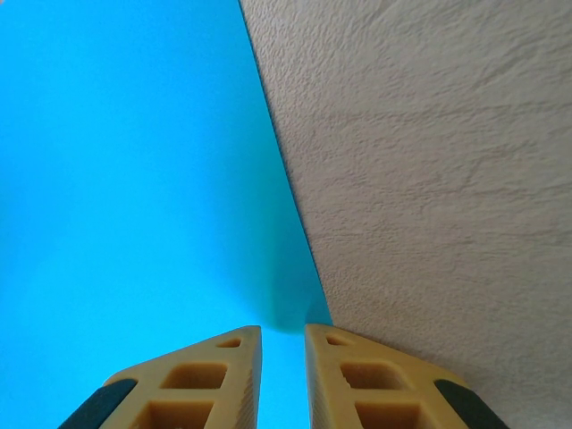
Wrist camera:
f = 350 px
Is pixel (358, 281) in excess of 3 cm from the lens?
yes

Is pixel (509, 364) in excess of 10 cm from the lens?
no

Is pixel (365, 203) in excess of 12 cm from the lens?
no

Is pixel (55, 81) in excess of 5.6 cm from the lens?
yes

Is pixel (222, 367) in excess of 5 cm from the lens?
yes

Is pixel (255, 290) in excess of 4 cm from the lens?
yes

